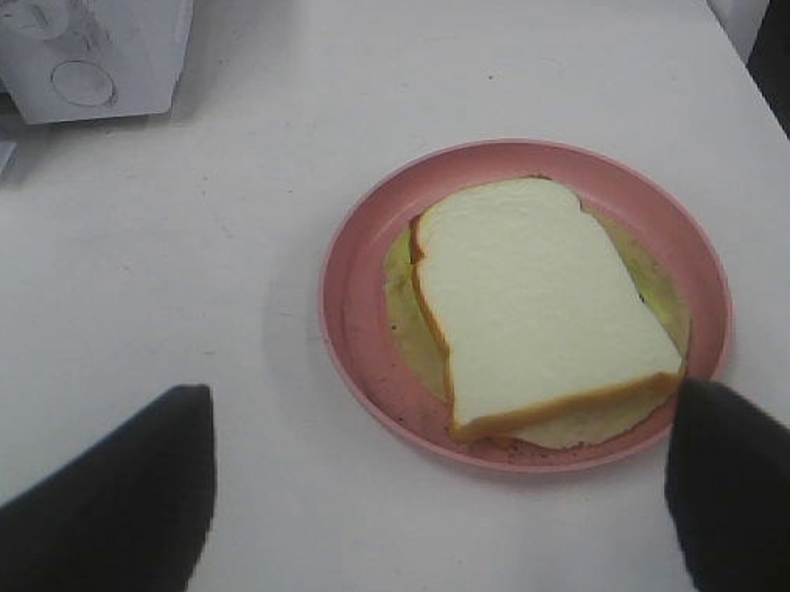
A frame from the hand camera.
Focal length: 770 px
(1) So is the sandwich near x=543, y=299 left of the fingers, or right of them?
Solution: right
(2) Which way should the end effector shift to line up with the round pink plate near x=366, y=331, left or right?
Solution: left
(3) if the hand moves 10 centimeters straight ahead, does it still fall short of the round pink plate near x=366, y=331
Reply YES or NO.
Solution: YES
